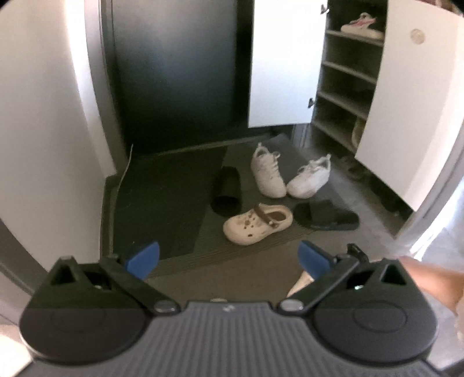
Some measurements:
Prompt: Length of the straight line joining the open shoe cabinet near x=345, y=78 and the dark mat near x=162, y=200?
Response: 1153 millimetres

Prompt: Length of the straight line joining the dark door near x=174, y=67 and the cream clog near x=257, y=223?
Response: 802 millimetres

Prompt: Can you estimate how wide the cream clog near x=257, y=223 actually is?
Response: 109 millimetres

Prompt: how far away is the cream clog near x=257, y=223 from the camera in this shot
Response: 695 millimetres

